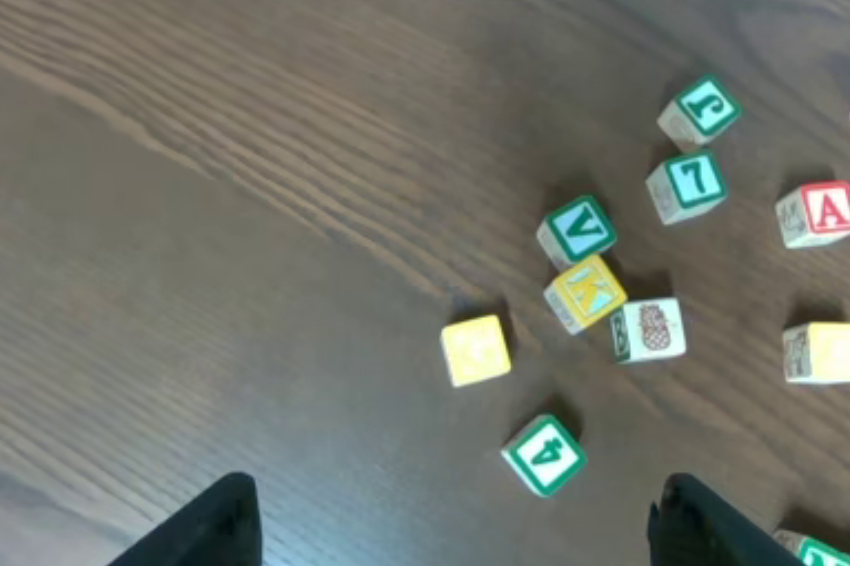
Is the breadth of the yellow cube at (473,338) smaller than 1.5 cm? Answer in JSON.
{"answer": false}
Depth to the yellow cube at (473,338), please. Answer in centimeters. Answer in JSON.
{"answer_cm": 37.3}
